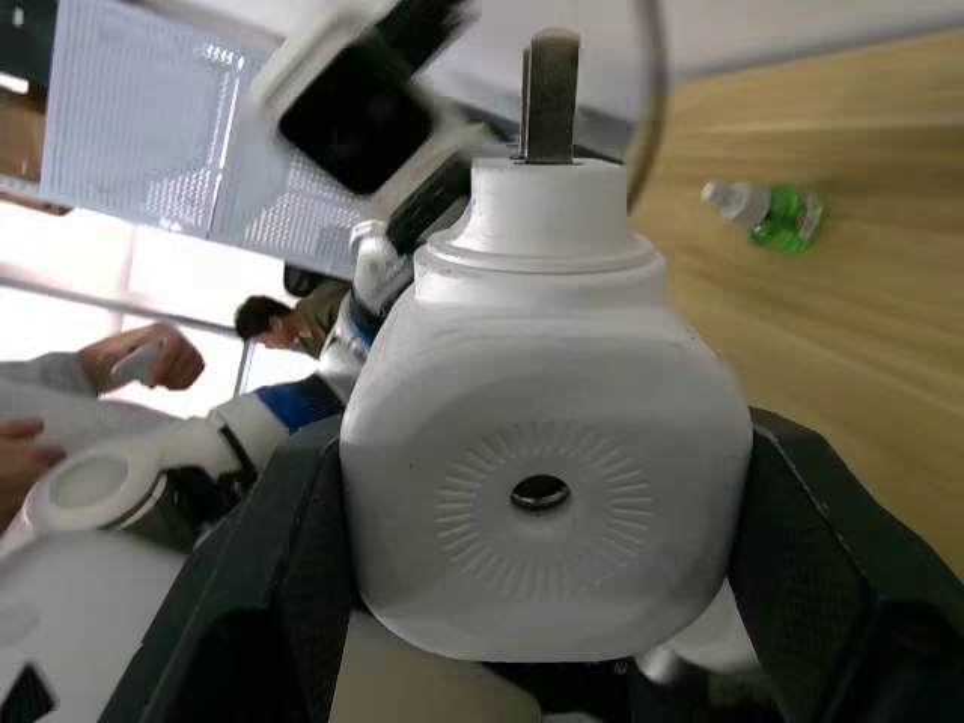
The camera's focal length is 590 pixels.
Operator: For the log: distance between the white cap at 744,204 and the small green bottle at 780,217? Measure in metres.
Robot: Roughly 0.033 metres in a straight line.
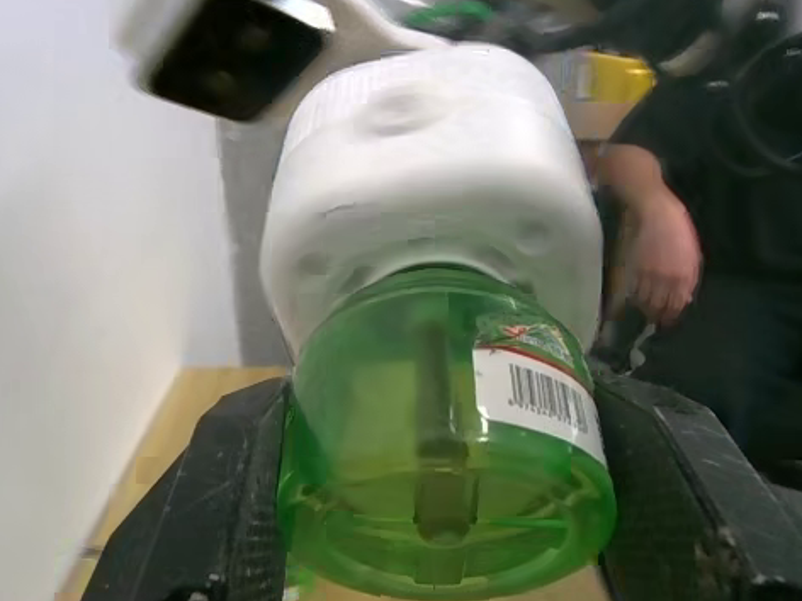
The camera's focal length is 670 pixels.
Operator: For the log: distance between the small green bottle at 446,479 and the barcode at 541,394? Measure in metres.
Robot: Roughly 0.015 metres in a straight line.
